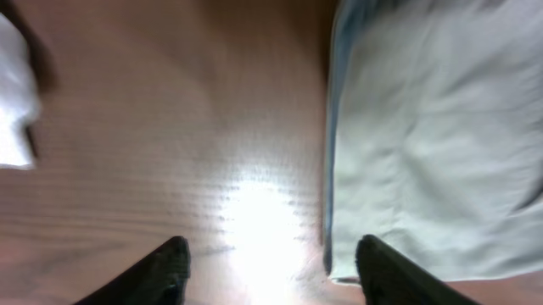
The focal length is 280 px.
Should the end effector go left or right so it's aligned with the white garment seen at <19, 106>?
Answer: left
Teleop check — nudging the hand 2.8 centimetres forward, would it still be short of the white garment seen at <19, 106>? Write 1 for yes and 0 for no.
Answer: 1
